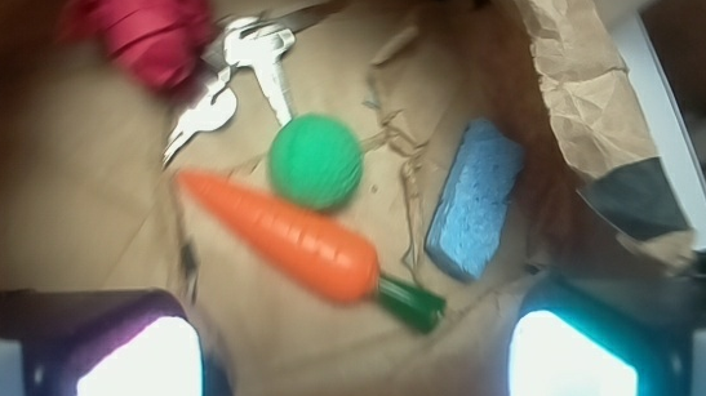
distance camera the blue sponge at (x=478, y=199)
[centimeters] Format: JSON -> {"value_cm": 19.3}
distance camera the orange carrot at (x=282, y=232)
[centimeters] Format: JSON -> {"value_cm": 18.2}
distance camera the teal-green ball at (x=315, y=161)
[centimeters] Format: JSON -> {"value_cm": 17.5}
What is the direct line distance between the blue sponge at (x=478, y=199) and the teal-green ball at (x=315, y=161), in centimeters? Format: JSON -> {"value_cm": 7.6}
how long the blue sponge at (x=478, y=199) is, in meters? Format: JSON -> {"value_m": 0.070}
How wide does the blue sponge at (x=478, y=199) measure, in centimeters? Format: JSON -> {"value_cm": 3.0}
